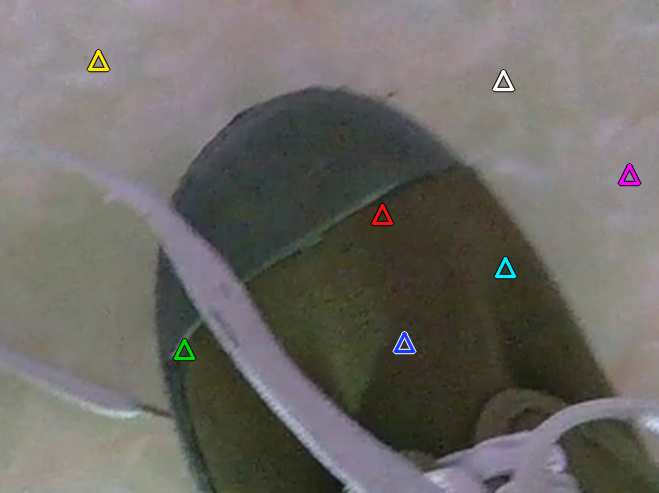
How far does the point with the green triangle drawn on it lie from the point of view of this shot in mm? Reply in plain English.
In this image, the depth of the point with the green triangle drawn on it is roughly 200 mm.
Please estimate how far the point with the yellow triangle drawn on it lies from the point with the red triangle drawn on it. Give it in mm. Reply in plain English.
The 3D distance between the point with the yellow triangle drawn on it and the point with the red triangle drawn on it comes to 102 mm.
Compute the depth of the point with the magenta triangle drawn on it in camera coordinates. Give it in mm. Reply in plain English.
The depth of the point with the magenta triangle drawn on it is 263 mm.
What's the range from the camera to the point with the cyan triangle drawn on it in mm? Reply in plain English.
The estimated depth of the point with the cyan triangle drawn on it from the camera is 207 mm.
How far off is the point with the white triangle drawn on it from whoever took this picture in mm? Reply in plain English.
The camera is separated from the point with the white triangle drawn on it by 265 mm.
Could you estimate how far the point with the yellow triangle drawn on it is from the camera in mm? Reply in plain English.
The z-distance from the camera to the point with the yellow triangle drawn on it is 251 mm.
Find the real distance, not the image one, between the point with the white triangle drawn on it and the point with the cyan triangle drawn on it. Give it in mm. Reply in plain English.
Measured point to point, the point with the white triangle drawn on it and the point with the cyan triangle drawn on it are 81 mm apart.
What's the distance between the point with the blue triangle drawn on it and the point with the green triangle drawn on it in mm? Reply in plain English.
The distance of the point with the blue triangle drawn on it from the point with the green triangle drawn on it is about 51 mm.
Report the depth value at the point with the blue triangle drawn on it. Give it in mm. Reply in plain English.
In camera coordinates, the point with the blue triangle drawn on it has a depth of 197 mm.
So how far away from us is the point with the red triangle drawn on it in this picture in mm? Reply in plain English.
The point with the red triangle drawn on it sits 207 mm from the camera.
